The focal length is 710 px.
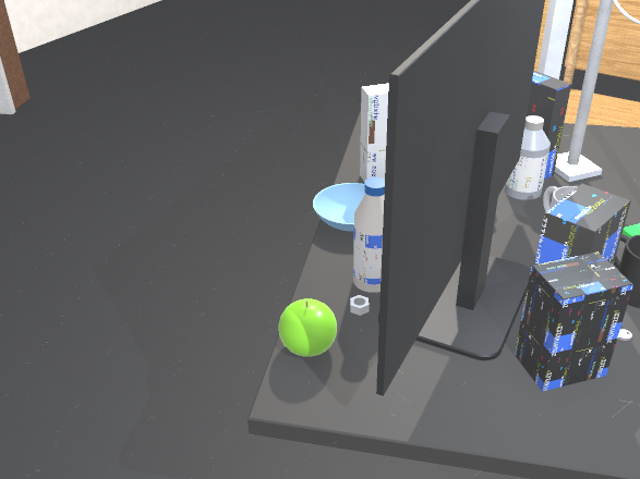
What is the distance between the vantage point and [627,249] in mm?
985

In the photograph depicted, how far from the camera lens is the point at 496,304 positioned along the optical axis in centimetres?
99.8

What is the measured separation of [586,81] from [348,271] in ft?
1.757

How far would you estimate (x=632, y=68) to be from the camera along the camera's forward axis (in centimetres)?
228.4

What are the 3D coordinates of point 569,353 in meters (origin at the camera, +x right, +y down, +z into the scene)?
(0.295, 0.135, 0.850)

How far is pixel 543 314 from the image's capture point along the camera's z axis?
84.0 centimetres

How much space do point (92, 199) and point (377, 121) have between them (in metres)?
1.860

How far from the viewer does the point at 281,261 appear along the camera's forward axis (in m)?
2.429

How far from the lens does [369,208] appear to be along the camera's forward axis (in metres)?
0.971

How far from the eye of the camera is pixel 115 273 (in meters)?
2.389

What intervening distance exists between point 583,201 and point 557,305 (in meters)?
0.189

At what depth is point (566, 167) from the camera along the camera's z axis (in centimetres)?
130.3

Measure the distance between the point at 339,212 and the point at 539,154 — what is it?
34.4cm

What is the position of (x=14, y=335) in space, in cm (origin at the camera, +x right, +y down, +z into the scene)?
(-93.1, 29.4, 214.0)

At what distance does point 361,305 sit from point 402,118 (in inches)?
17.57

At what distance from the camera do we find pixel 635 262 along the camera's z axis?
974mm

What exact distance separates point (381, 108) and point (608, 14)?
0.388 m

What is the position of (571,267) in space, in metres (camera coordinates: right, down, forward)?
(0.294, 0.033, 0.841)
